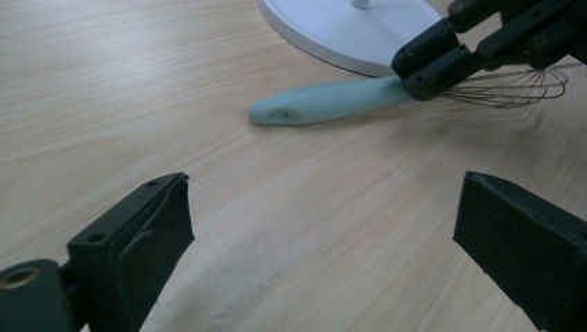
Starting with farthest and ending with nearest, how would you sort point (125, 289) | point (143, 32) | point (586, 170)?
1. point (586, 170)
2. point (143, 32)
3. point (125, 289)

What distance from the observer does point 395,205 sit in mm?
182

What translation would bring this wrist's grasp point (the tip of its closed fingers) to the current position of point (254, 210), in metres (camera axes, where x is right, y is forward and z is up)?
(-0.030, 0.045, -0.016)

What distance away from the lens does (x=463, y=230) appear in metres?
0.09

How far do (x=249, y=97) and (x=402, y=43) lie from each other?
0.16 m

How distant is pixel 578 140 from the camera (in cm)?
27.5

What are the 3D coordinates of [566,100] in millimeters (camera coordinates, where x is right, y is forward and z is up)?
(290, 316, 70)

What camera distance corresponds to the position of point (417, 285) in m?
0.15

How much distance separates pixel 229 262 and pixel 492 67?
176 mm

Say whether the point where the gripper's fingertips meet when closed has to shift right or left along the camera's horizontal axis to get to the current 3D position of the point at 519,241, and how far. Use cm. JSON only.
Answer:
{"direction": "right", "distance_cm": 4.5}

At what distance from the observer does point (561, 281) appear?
2.42 inches

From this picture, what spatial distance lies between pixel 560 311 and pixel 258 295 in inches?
4.17

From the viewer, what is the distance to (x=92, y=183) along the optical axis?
14.7 centimetres

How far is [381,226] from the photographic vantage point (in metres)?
0.17

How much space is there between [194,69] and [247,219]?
0.12m

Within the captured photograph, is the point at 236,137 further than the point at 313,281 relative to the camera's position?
Yes

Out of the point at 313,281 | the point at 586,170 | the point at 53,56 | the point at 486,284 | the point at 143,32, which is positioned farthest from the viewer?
the point at 586,170

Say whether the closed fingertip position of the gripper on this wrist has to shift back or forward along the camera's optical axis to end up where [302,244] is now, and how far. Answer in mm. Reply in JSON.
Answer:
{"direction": "forward", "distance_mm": 41}

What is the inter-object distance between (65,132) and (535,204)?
0.665 feet

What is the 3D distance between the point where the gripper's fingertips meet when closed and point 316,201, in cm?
5.9

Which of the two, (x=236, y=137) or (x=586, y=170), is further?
(x=586, y=170)

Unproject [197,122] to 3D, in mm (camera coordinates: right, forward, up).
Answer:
(-59, 184, 27)

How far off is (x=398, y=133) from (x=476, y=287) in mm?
110

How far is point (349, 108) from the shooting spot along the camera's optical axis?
0.655 feet

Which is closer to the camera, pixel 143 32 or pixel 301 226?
pixel 301 226

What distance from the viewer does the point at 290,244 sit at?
0.501 ft

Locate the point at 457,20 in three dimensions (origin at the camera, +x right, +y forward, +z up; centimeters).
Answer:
(10.1, 18.3, 9.0)
